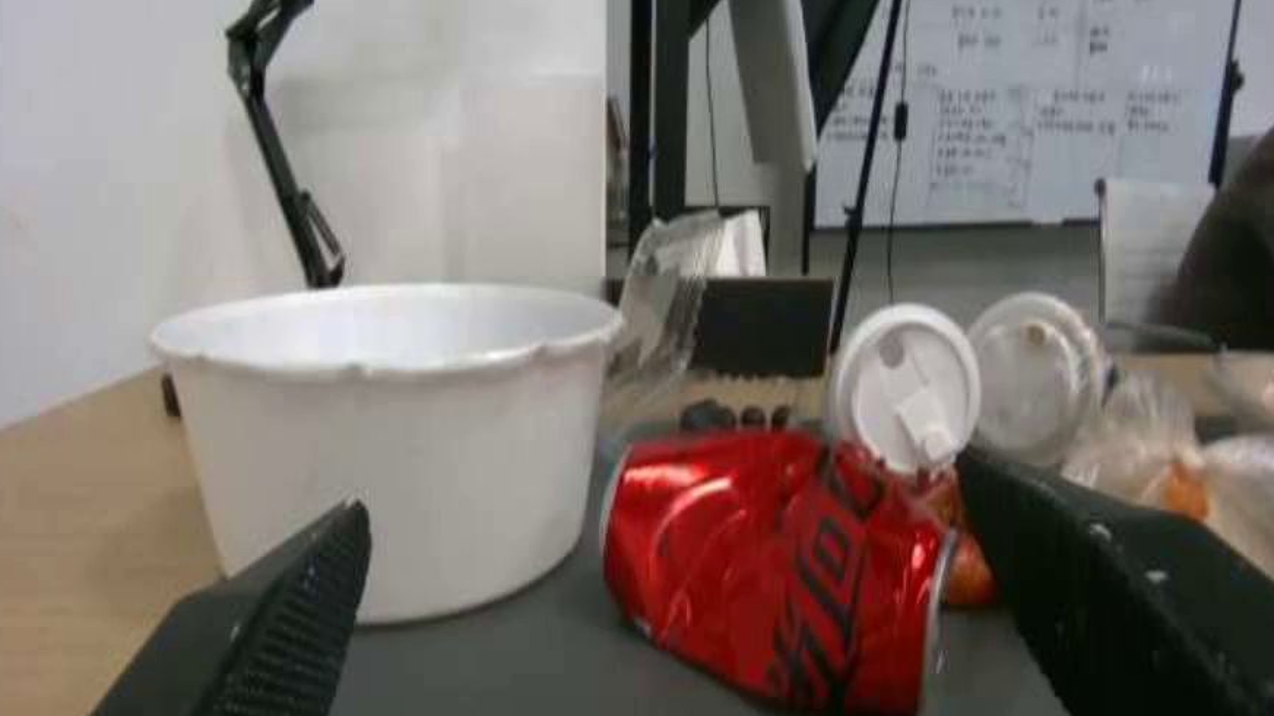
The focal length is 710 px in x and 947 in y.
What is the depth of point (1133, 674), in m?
0.08
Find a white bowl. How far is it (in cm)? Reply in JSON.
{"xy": [440, 404], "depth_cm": 26.9}
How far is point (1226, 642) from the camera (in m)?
0.07
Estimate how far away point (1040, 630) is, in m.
0.10
